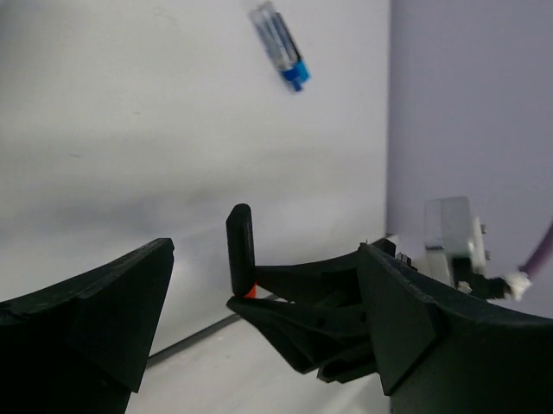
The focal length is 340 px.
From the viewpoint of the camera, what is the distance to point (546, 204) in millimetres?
649

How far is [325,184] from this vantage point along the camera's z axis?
0.63m

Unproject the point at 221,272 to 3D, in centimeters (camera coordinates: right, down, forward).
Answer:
(-7.5, 8.6, 46.6)

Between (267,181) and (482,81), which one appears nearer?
(267,181)

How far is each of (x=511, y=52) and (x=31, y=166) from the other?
2.603ft

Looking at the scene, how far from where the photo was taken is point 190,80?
398 mm

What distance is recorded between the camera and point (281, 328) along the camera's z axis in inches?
9.67

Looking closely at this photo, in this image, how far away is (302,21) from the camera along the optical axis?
0.53 meters

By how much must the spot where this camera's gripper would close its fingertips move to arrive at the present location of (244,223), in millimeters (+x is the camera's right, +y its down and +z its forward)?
(-15, -8, 67)

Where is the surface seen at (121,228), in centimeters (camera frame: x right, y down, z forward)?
(-16.4, 1.9, 35.7)

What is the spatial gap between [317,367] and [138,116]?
11.77 inches

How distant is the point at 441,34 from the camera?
713 millimetres

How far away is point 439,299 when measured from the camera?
0.08 m

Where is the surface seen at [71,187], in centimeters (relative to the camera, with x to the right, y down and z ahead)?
(-19.4, -2.1, 31.8)

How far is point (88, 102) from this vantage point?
1.051 feet

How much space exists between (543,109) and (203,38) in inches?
24.60

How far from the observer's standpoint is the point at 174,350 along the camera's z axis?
0.42 m

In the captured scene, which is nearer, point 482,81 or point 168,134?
point 168,134

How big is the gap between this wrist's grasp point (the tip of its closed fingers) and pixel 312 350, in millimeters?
129

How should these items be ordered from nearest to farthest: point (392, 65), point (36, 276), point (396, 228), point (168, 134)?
point (36, 276)
point (168, 134)
point (392, 65)
point (396, 228)

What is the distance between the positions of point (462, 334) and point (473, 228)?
0.13m

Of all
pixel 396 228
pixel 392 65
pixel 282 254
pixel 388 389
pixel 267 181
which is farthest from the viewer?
pixel 396 228

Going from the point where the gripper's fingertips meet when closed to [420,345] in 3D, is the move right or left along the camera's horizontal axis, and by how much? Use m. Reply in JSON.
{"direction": "right", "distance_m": 0.041}

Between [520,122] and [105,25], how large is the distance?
718 mm

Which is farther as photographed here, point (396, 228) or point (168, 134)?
point (396, 228)

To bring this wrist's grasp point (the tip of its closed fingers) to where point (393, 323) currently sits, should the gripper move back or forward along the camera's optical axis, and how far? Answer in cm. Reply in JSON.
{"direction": "back", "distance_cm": 4.8}

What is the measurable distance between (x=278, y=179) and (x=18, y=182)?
0.33 meters
